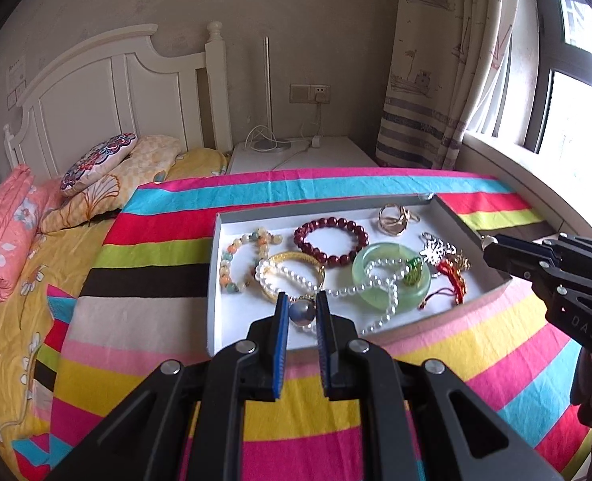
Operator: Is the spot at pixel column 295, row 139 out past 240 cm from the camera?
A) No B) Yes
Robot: A
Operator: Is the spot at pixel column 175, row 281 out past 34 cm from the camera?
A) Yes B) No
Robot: B
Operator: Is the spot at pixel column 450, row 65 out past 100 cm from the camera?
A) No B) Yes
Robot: A
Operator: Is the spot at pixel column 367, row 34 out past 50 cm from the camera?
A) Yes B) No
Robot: A
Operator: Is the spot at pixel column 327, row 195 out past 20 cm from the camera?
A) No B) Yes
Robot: B
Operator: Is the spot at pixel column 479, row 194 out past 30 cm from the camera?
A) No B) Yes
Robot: B
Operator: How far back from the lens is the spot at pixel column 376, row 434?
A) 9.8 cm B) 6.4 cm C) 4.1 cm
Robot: C
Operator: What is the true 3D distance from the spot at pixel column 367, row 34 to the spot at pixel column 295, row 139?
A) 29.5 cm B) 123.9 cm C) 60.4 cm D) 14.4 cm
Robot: C
